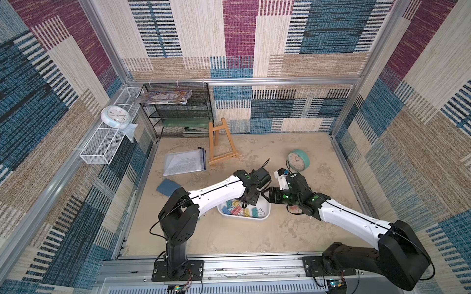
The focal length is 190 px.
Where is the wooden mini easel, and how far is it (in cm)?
(213, 159), 104.3 cm
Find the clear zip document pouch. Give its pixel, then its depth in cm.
(177, 163), 108.4 cm
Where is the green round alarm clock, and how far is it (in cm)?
(298, 159), 99.0 cm
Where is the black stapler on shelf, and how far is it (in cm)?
(187, 129), 112.7 cm
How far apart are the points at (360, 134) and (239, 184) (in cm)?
80.2
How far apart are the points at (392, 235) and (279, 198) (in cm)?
36.4
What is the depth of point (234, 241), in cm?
81.7
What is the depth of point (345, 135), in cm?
114.7
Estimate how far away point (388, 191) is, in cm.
82.2
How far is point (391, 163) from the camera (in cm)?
80.6
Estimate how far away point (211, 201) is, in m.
0.50
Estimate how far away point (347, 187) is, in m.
0.99
